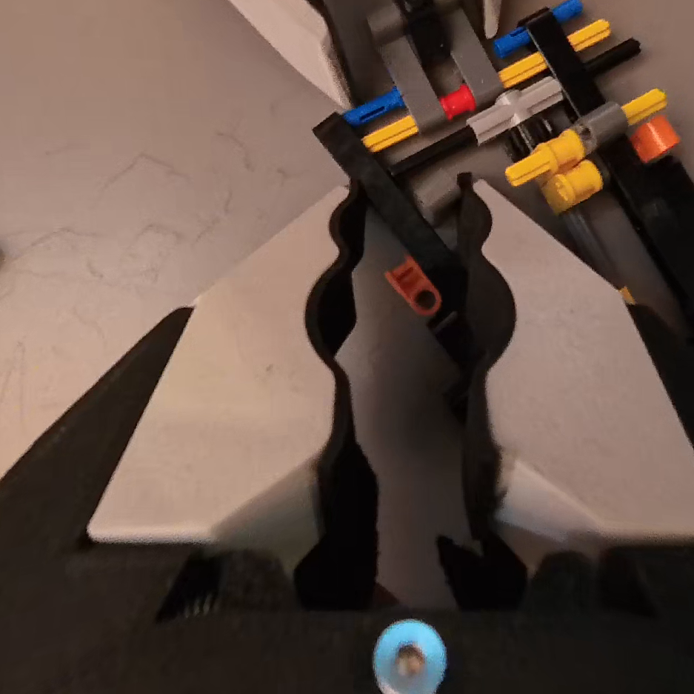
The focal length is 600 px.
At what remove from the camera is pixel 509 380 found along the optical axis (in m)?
0.080

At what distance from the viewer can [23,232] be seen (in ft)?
0.530

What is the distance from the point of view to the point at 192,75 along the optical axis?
153mm

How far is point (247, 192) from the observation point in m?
0.155

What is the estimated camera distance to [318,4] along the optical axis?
0.122 meters

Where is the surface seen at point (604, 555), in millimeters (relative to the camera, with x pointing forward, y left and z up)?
(64, -27, -21)

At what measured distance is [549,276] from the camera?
0.096 m

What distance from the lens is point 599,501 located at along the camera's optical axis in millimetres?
67

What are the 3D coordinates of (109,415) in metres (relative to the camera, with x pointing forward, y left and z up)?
(0.082, 0.029, -0.007)

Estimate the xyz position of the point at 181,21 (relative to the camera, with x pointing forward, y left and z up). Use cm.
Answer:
(15.2, 4.4, 8.9)

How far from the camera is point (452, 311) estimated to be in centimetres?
14.4

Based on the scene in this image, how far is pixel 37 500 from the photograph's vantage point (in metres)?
0.074
